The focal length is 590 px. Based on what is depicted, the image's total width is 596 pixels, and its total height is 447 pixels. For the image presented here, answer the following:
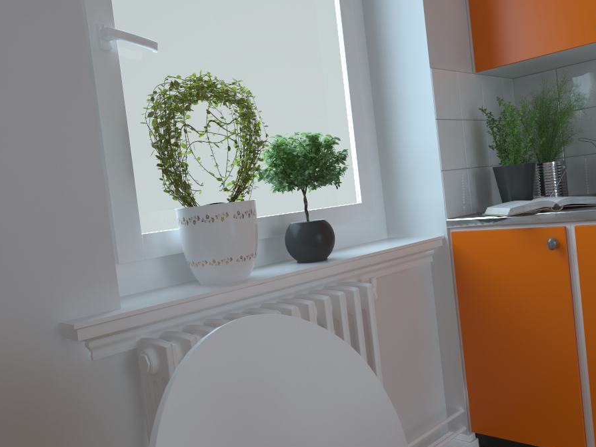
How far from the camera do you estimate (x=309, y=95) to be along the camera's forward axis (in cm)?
206

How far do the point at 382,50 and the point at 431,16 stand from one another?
8.4 inches

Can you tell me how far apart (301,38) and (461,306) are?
1113 mm

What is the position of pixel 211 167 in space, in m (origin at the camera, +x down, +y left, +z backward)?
(-0.17, 0.26, -1.74)

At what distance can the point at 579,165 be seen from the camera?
2478mm

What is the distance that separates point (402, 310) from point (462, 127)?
0.75m

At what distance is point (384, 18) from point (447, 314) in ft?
3.74

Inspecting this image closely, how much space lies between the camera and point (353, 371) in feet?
2.67

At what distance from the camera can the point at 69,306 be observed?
48.6 inches

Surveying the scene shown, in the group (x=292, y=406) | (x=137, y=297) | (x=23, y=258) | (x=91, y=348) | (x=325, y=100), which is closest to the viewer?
(x=292, y=406)

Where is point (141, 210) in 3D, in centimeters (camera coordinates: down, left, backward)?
(-4, 42, -156)

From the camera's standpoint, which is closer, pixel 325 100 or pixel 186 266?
pixel 186 266

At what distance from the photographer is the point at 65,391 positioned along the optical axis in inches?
48.0

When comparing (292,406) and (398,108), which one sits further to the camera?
(398,108)

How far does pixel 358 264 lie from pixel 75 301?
89cm

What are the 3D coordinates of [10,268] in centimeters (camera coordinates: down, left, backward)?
(9, 57, -115)

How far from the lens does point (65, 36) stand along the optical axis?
4.13ft

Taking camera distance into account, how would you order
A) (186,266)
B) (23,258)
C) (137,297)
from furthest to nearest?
(186,266) > (137,297) > (23,258)

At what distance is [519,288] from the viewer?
2.01 meters

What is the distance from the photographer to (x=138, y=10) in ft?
5.21

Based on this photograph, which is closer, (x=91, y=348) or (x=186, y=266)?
(x=91, y=348)

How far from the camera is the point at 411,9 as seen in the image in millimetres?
2178

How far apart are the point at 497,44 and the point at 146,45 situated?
140cm
